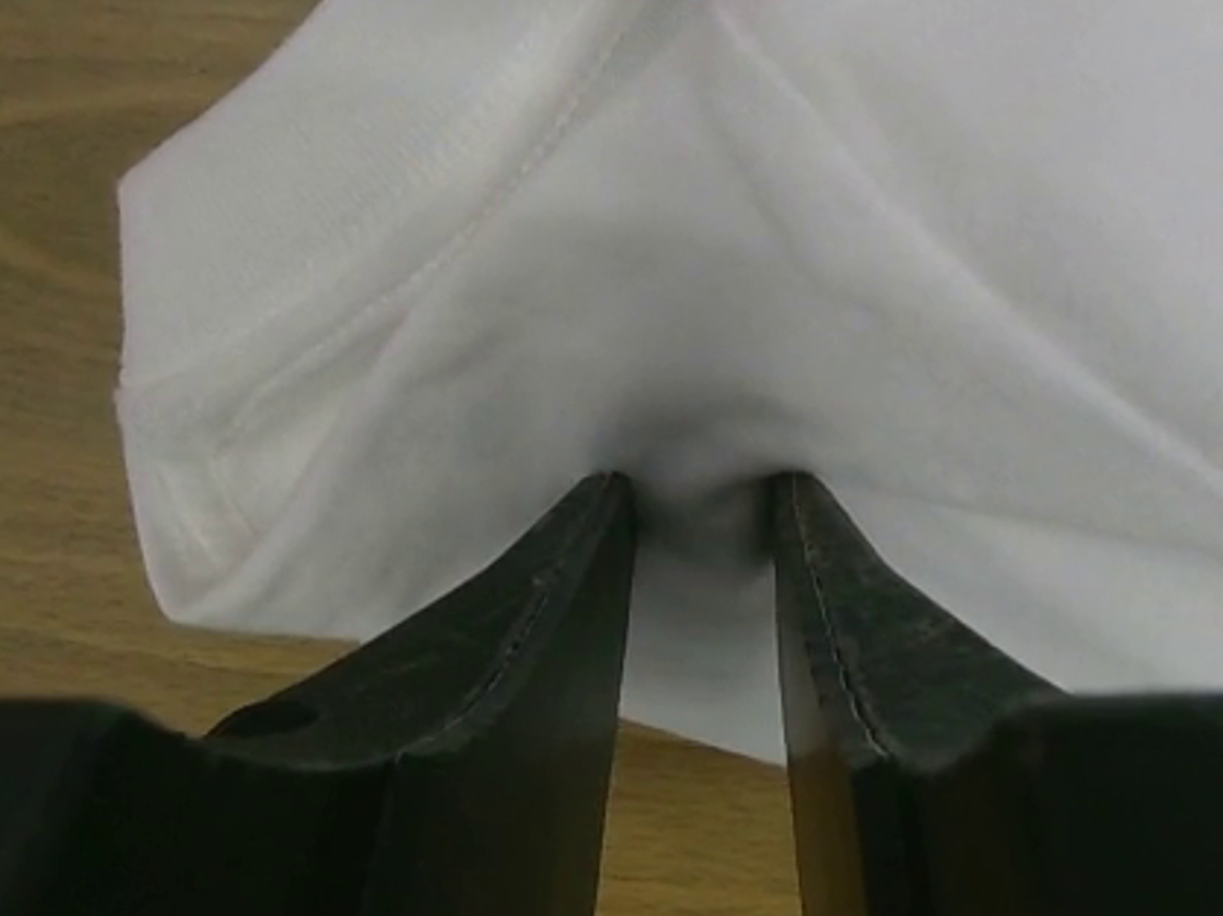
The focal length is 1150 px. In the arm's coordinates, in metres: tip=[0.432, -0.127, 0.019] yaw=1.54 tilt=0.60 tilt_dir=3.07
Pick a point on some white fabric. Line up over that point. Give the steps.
White fabric: at (1160, 185)
Where the gripper would land: (697, 492)
Offset right in the picture ≈ 0.056 m
Offset up in the picture ≈ 0.040 m
Picture right, in the arm's axes = (cos(yaw), sin(yaw)) = (cos(1.54), sin(1.54)) = (0.031, 1.000)
Picture up, in the arm's axes = (-sin(yaw), cos(yaw)) = (-1.000, 0.031)
Move = offset right × picture right + offset up × picture up = 0.056 × (0.031, 1.000) + 0.040 × (-1.000, 0.031) = (-0.038, 0.057) m
New position = tip + move = (0.432, -0.127) + (-0.038, 0.057) = (0.394, -0.070) m
Distance to move = √((-0.038)² + 0.057²) = 0.069 m
Already lined up (within 0.02 m)? 0.069 ≥ 0.02, so no
